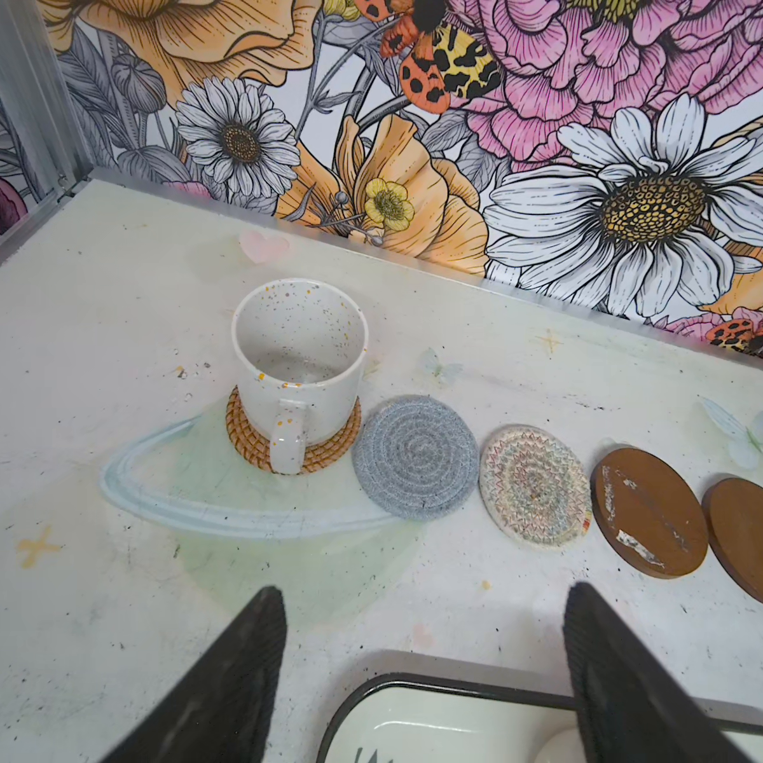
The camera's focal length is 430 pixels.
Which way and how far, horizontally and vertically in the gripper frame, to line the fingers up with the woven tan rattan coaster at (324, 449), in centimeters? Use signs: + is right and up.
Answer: [-8, -12]
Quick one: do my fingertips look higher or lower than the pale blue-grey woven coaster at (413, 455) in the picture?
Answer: lower
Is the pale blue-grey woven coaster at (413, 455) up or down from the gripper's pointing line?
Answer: down
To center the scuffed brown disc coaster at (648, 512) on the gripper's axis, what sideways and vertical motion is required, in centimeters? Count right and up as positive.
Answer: [20, -19]
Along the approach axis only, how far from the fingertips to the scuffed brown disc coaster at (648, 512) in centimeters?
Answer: 22
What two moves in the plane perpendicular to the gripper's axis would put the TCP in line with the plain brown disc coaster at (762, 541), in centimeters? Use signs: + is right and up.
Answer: [31, -22]
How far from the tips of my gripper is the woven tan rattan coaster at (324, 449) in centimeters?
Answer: 26
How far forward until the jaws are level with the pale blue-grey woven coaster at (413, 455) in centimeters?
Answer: 23
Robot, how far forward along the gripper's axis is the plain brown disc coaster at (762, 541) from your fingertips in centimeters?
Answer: 22
